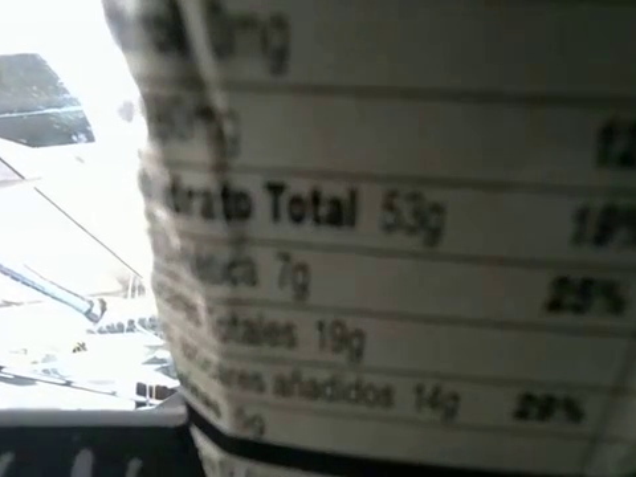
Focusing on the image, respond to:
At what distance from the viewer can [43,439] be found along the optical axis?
37 mm

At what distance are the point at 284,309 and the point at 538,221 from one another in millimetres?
28

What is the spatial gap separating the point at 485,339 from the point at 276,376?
0.076 feet

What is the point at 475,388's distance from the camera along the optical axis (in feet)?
0.151

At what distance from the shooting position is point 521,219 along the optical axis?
0.041 metres

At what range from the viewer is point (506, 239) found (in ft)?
0.138

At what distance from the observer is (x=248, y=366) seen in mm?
49

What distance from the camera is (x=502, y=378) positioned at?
4.5cm

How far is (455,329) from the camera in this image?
45mm

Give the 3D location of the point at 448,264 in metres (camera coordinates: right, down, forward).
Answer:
(0.013, 0.003, 0.044)

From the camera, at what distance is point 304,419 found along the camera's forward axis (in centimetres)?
4.9

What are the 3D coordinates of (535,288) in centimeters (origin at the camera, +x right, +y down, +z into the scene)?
(2.2, 0.5, 4.3)
